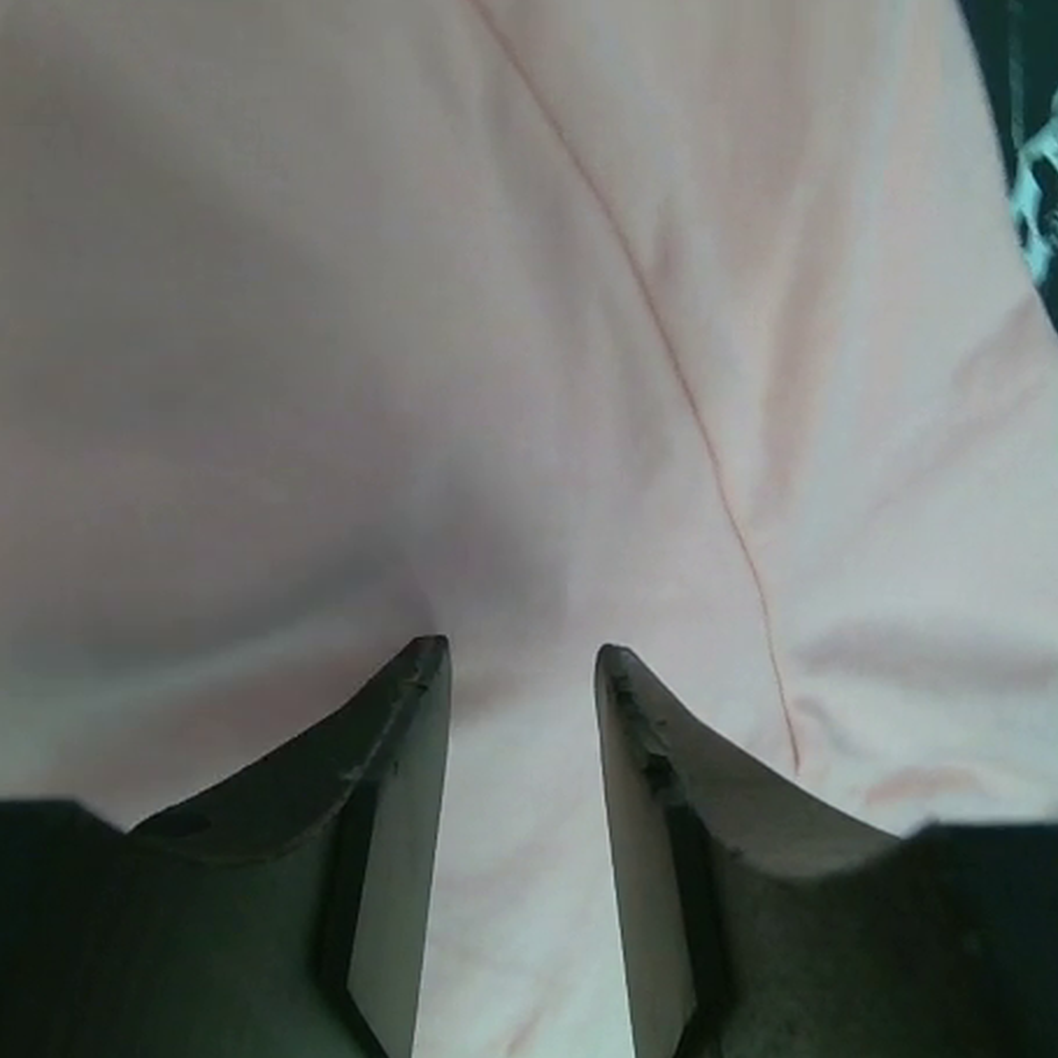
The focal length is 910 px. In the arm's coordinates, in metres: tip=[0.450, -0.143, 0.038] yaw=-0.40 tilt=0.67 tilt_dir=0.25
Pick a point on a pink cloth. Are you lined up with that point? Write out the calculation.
Pink cloth: at (326, 322)
Where the gripper would land, going straight down: (476, 624)
Offset right in the picture ≈ -0.022 m
Offset up in the picture ≈ 0.056 m
Picture right, in the arm's axes = (cos(yaw), sin(yaw)) = (cos(-0.40), sin(-0.40)) = (0.921, -0.389)
Picture up, in the arm's axes = (-sin(yaw), cos(yaw)) = (0.389, 0.921)
Move = offset right · picture right + offset up · picture up = -0.022 · (0.921, -0.389) + 0.056 · (0.389, 0.921) = (0.002, 0.060) m
Target = tip + move = (0.450, -0.143) + (0.002, 0.060) = (0.452, -0.083) m
Length of the move = √(0.002² + 0.060²) = 0.060 m
Lined up (within 0.02 m)? 0.060 ≥ 0.02, so no
